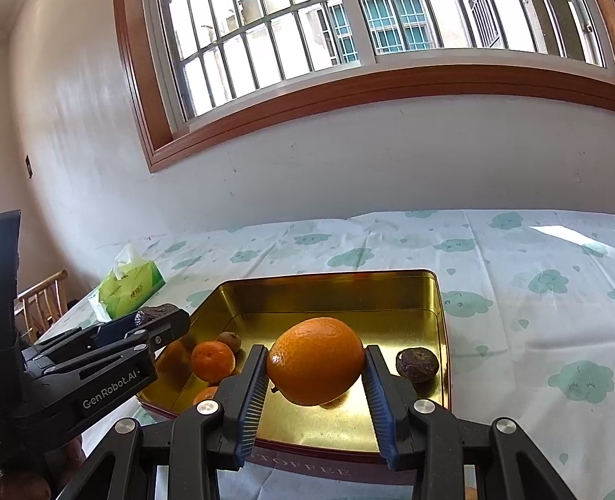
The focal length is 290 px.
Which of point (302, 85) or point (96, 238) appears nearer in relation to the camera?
point (302, 85)

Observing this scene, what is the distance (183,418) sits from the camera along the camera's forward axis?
0.214 feet

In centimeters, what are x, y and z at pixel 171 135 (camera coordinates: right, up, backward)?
(-48.3, 42.1, -88.4)

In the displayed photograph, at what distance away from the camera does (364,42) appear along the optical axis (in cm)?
55.8

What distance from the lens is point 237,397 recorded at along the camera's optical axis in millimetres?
78

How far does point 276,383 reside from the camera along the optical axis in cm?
10.0

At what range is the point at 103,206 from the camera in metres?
1.123

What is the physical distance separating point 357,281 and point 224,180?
634 millimetres

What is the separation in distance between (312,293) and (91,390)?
0.764ft

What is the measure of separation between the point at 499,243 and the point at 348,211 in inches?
15.49

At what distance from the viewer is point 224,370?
0.763 ft

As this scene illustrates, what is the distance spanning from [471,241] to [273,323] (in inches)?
11.67

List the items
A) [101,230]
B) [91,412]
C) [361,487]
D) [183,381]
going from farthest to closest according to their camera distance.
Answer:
[101,230], [183,381], [361,487], [91,412]

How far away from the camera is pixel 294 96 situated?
0.591 m

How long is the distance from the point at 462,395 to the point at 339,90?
0.596 m

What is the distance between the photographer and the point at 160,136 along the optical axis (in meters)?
0.846

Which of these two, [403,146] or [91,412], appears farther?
[403,146]

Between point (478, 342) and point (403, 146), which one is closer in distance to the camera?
point (478, 342)

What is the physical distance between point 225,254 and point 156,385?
351 millimetres

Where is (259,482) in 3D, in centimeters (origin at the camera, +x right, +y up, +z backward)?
(-3.4, -15.5, -14.3)

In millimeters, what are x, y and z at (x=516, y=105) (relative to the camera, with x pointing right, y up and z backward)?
(417, 312, -411)

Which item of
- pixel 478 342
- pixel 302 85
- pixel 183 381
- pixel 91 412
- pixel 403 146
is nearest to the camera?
pixel 91 412

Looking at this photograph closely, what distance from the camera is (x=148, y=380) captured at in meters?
0.113
